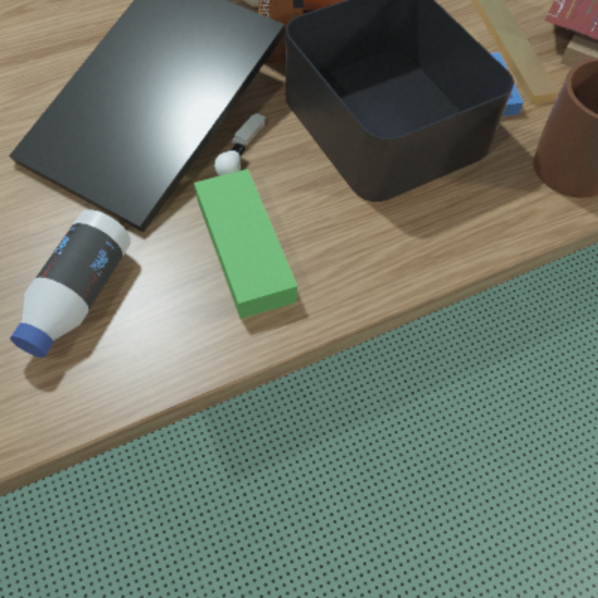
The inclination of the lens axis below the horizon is 59°.
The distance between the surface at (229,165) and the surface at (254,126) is 6.9 cm.
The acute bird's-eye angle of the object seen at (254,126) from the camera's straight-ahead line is 29°.
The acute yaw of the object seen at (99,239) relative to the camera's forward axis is 18°.
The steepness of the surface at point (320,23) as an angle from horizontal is 90°.
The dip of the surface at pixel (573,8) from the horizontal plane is 60°.
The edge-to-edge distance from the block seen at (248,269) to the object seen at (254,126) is 5.0 cm.
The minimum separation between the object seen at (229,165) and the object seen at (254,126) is 0.8 cm.
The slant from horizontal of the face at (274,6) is 90°.
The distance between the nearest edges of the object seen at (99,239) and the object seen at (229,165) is 11.2 cm.
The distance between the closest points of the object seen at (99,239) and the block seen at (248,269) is 6.8 cm.
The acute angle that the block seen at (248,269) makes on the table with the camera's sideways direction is 70°.
